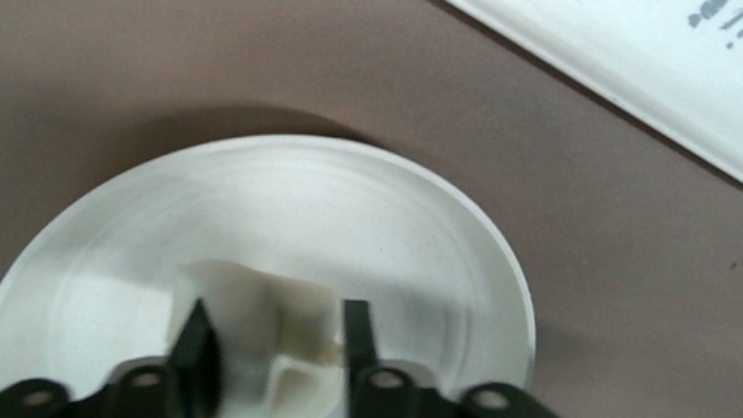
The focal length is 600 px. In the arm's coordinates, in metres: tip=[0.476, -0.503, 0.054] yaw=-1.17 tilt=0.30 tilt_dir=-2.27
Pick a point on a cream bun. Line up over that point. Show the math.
Cream bun: pixel (281, 374)
Where the gripper would land: (280, 357)
Offset right in the picture ≈ 0.000 m
Offset up in the picture ≈ 0.015 m, ignoring height (the point only appears below the landing spot because of the viewpoint)
Picture right, in the arm's axes = (cos(yaw), sin(yaw)) = (cos(-1.17), sin(-1.17)) = (0.390, -0.921)
Picture up, in the arm's axes = (-sin(yaw), cos(yaw)) = (0.921, 0.390)
Move = offset right × picture right + offset up × picture up = 0.000 × (0.390, -0.921) + 0.015 × (0.921, 0.390) = (0.014, 0.006) m
Target = tip + move = (0.476, -0.503) + (0.014, 0.006) = (0.490, -0.497) m
Length of the move = √(0.014² + 0.006²) = 0.015 m
Already lined up (within 0.02 m)? 0.015 < 0.02, so yes
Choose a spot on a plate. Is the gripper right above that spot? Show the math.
Plate: pixel (282, 218)
Where the gripper would land: (280, 357)
Offset right in the picture ≈ 0.006 m
Offset up in the picture ≈ 0.017 m
Picture right, in the arm's axes = (cos(yaw), sin(yaw)) = (cos(-1.17), sin(-1.17)) = (0.390, -0.921)
Picture up, in the arm's axes = (-sin(yaw), cos(yaw)) = (0.921, 0.390)
Move = offset right × picture right + offset up × picture up = 0.006 × (0.390, -0.921) + 0.017 × (0.921, 0.390) = (0.018, 0.001) m
Target = tip + move = (0.476, -0.503) + (0.018, 0.001) = (0.494, -0.502) m
Length of the move = √(0.018² + 0.001²) = 0.018 m
Lined up (within 0.02 m)? 0.018 < 0.02, so yes
